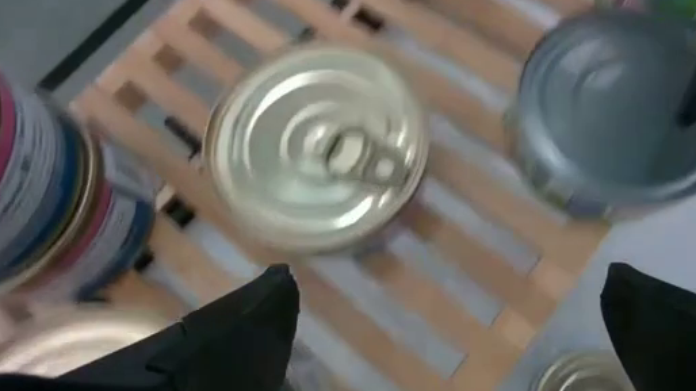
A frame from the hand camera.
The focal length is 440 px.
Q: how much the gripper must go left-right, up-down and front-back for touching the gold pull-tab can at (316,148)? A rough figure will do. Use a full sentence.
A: Relative to the jaws and in their own frame, the gold pull-tab can at (316,148) is 0.05 m to the left, 0.02 m up and 0.07 m forward.
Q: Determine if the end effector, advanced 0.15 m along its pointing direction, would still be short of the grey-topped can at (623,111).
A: nope
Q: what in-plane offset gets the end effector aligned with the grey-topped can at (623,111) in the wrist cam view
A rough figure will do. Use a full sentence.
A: For a straight-on approach to the grey-topped can at (623,111), shift the end effector 0.07 m to the right and 0.03 m up.
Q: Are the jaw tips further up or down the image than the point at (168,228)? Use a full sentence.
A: In the image, the jaw tips appear further down.
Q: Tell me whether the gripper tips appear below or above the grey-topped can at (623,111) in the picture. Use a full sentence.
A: The gripper tips appear below the grey-topped can at (623,111) in the picture.
